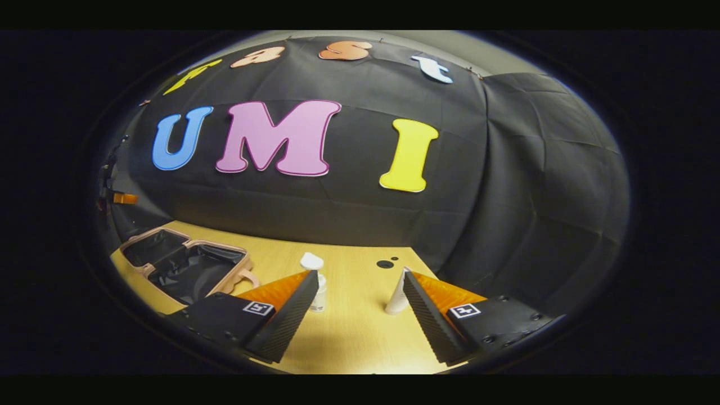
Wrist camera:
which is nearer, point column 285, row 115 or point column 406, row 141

Closer: point column 285, row 115

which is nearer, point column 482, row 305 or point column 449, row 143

Closer: point column 482, row 305

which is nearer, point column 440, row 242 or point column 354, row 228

Closer: point column 354, row 228

